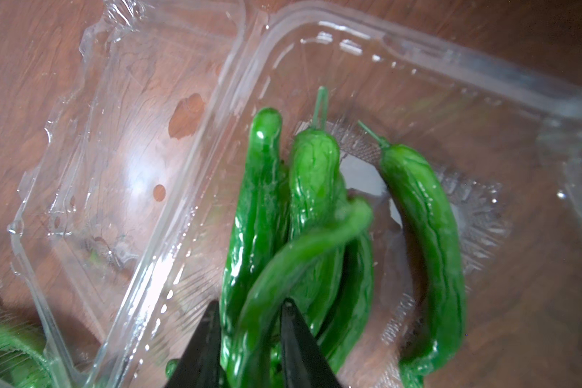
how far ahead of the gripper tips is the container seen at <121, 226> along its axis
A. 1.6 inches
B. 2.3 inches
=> B
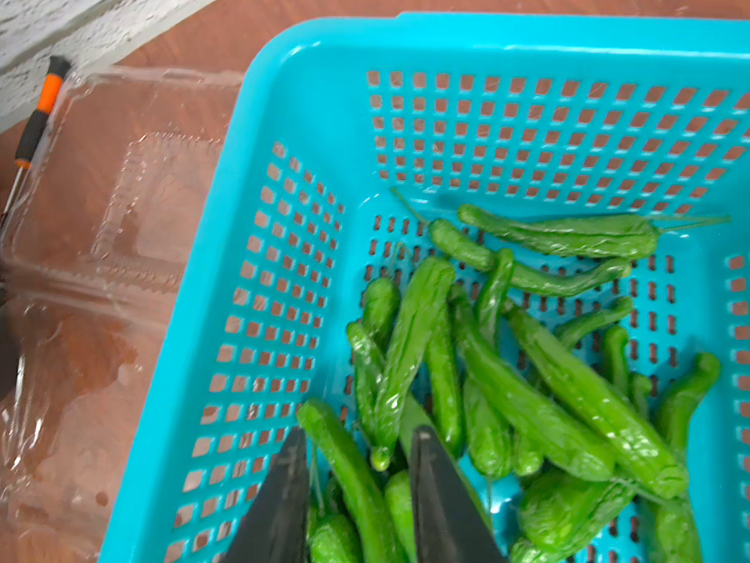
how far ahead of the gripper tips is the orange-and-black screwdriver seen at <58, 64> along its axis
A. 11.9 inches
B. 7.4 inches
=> A
